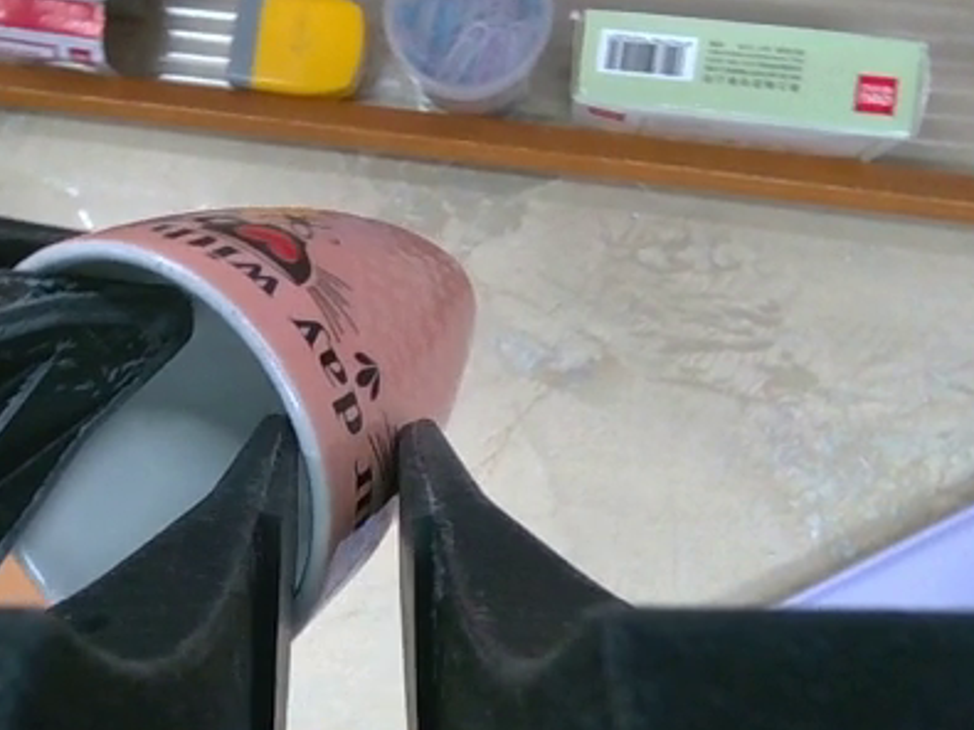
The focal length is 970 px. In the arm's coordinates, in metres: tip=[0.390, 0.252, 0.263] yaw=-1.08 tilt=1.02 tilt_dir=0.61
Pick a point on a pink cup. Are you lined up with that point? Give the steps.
Pink cup: pixel (331, 321)
Spot straight below the gripper: (349, 438)
Error right in the picture ≈ 0.000 m
Error up in the picture ≈ 0.016 m
Picture right, in the arm's axes = (cos(yaw), sin(yaw)) = (cos(-1.08), sin(-1.08)) = (0.471, -0.882)
Picture up, in the arm's axes = (-sin(yaw), cos(yaw)) = (0.882, 0.471)
Move = error right × picture right + error up × picture up = 0.000 × (0.471, -0.882) + 0.016 × (0.882, 0.471) = (0.014, 0.008) m
New position = tip + move = (0.390, 0.252) + (0.014, 0.008) = (0.404, 0.260) m
Distance to move = √(0.014² + 0.008²) = 0.016 m
Lined up (within 0.02 m)? 0.016 < 0.02, so yes
